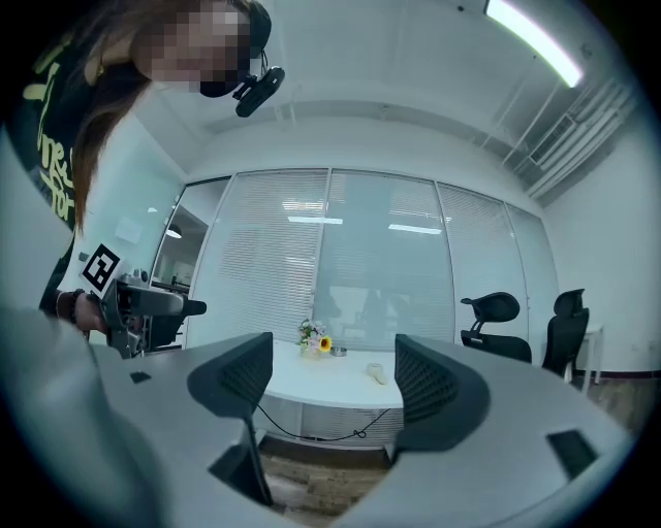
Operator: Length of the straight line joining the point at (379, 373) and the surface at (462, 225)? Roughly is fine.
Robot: ~146 cm
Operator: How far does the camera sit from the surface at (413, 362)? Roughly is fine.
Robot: ~7 cm
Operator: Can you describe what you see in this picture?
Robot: A wide view past gripper jaws shows a white table with flowers in front of glass panels with blinds, black office chairs to the right, and a person with long hair holding a device on the left.
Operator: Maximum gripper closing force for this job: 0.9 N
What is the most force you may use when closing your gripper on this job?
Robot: You may use at most 0.9 N of closing force.
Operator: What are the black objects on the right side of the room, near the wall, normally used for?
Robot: They are office chairs, which are normally used for sitting on.
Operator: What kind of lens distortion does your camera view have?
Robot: Strong fisheye distortion with dark corners
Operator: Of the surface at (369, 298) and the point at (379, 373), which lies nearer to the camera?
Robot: the point at (379, 373)
